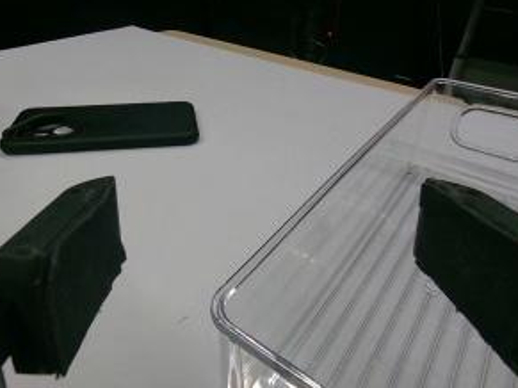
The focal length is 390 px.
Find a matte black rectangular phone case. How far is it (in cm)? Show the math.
Location: (61, 129)
Edge pixels: (1, 132), (195, 122)
Apparent size = √((195 − 1)² + (132 − 122)²) = 194 px
Physical size ≈ 16.2 cm
Distance = focal length × physical size ÷ apparent size = 390 × 16.2 ÷ 194 = 32.6 cm
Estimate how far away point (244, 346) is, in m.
0.098
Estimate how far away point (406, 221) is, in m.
0.251
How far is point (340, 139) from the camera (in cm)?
35.1
